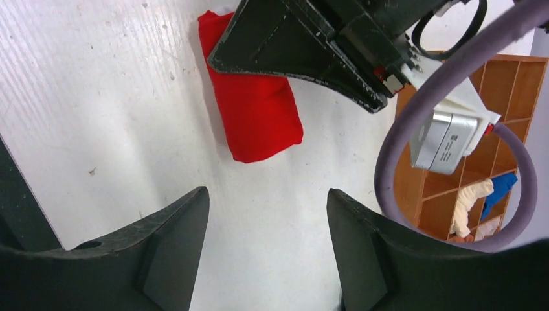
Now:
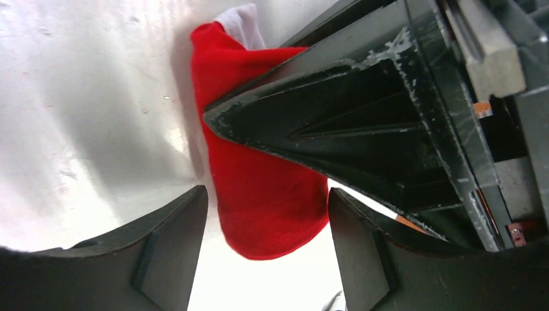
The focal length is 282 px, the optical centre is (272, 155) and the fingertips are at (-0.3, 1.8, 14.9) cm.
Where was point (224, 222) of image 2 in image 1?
[230, 142]
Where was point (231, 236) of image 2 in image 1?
[237, 152]
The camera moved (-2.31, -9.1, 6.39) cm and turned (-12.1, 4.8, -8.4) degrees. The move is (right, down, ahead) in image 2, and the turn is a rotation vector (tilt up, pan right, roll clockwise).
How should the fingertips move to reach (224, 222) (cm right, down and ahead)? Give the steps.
In image 1: (230, 142)
Lens distortion: small
Without the rotation = (230, 142) rotated by (12.1, -4.8, 8.4) degrees = (211, 72)
Parallax in y = 72 - 222 = -150 px
Pixels from centre = 72 - 155 = -83 px
Depth = (focal length * move down - pixels from centre * move ahead) / parallax = (282 * (-9.1) - (-83) * 6.39) / (-150) = (-2566.2 - (-530.37)) / (-150) = -2035.83 / (-150) = 13.6 cm
Right of the camera = (x - centre x) * depth / focal length = (224 - 272) * 13.6 / 282 = -2.3 cm
Down from the camera = (y - centre y) * depth / focal length = (222 - 155) * 13.6 / 282 = 3.2 cm
From the fingertips = (right, down, depth) - fingertips = (-2.3, 3.2, 13.6) - (-0.3, 1.8, 14.9) = (-2.0, 1.4, -1.3) cm
Between the fingers? maybe
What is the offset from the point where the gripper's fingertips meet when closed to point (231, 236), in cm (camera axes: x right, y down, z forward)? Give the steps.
In image 1: (237, 152)
Lens distortion: small
Without the rotation = (237, 152) rotated by (12.1, -4.8, 8.4) degrees = (217, 84)
Parallax in y = 84 - 236 = -152 px
Pixels from centre = 84 - 155 = -71 px
Depth = (focal length * move down - pixels from centre * move ahead) / parallax = (282 * (-9.1) - (-71) * 6.39) / (-152) = (-2566.2 - (-453.69)) / (-152) = -2112.51 / (-152) = 13.9 cm
Right of the camera = (x - centre x) * depth / focal length = (231 - 272) * 13.9 / 282 = -2.0 cm
Down from the camera = (y - centre y) * depth / focal length = (236 - 155) * 13.9 / 282 = 4.0 cm
From the fingertips = (right, down, depth) - fingertips = (-2.0, 4.0, 13.9) - (-0.3, 1.8, 14.9) = (-1.7, 2.2, -1.0) cm
Between the fingers? yes
